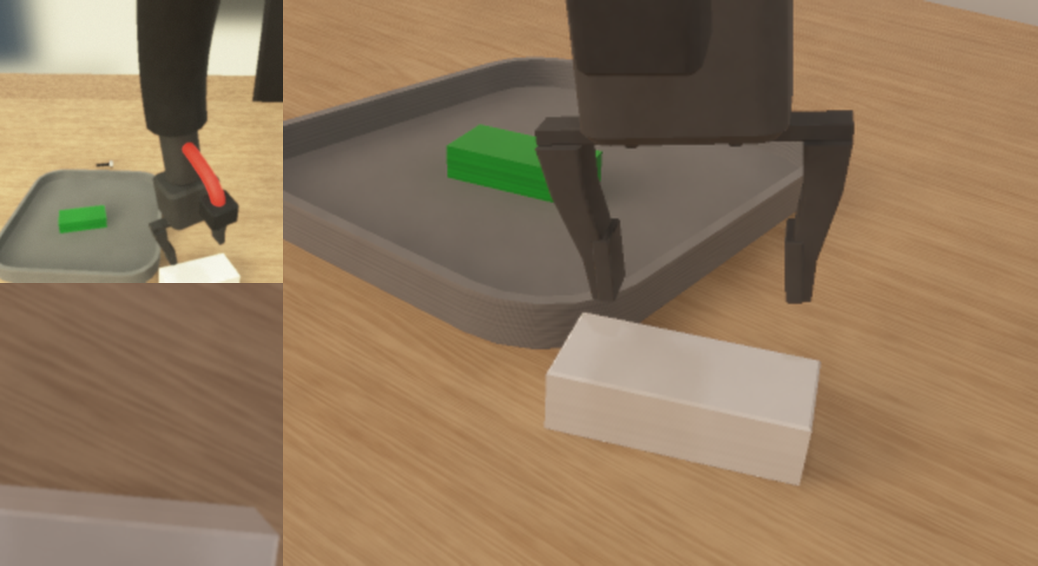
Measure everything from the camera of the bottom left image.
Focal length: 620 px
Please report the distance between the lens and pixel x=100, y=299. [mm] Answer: 155
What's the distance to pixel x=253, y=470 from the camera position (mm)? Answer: 161
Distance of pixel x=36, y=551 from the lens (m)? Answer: 0.133
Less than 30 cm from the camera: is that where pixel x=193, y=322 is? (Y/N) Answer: Y.
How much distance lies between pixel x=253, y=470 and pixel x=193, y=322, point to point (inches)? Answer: 1.6
